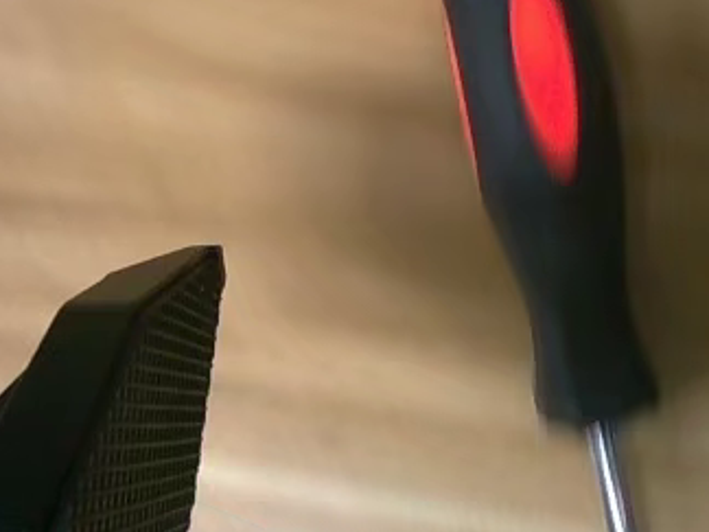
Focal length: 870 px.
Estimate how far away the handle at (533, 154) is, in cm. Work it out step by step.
Real size ≈ 2.4 cm
Edges: (474, 166), (621, 139)
Size in the image = sqrt((621 - 474)^2 + (166 - 139)^2) = 149 px
Distance = focal length * real size / size in the image = 870 * 2.4 / 149 = 14.0 cm
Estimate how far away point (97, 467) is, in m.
0.065
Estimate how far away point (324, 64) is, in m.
0.155
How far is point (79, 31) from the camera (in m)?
0.160
